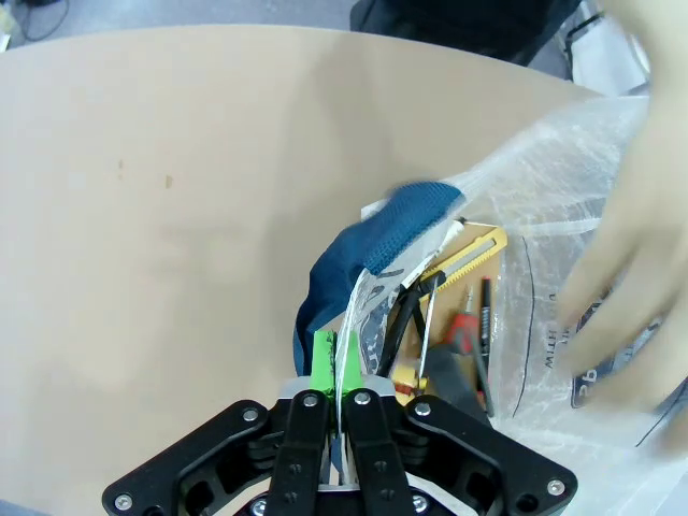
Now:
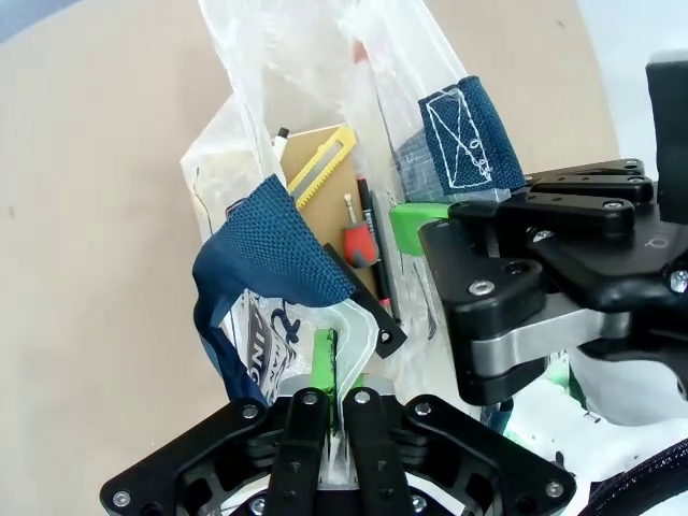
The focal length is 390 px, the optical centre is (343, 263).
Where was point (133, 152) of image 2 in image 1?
[320, 178]
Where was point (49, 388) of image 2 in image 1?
[126, 361]
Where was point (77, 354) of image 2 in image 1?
[178, 340]
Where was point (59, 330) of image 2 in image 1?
[170, 309]
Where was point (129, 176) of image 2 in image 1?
[308, 198]
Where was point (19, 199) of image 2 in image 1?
[185, 167]
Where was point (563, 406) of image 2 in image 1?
out of view
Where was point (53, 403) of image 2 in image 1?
[121, 377]
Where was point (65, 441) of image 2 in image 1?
[112, 419]
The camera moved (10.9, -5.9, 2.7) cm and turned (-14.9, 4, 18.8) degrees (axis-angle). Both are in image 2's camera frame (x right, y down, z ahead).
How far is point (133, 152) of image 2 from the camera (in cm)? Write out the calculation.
Match in image 1: (320, 178)
Lens distortion: too large to triangulate
Estimated depth: about 32.6 cm
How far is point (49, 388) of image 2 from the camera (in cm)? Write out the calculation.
Match in image 1: (126, 361)
Lens distortion: too large to triangulate
Estimated depth: about 32.9 cm
